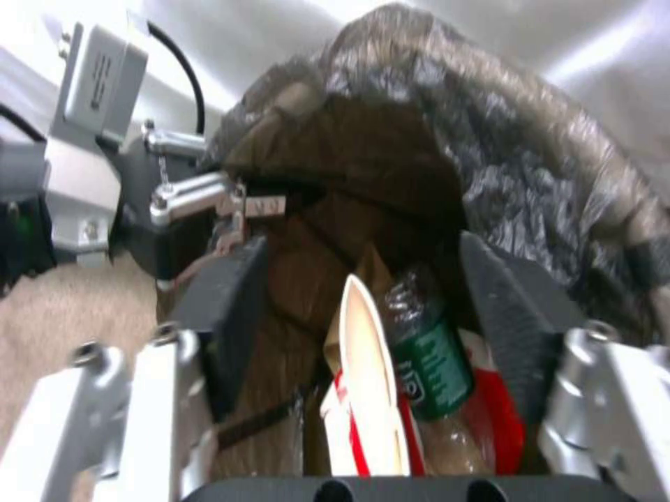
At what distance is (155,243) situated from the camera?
0.228 meters

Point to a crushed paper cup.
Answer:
(369,391)

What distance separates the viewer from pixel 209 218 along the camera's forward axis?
10.02 inches

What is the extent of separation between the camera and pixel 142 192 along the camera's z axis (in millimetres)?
233

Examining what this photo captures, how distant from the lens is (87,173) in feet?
0.693

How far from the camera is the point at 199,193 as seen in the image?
0.793 feet

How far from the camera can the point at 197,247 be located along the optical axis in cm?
25.2

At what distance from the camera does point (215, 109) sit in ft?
1.165
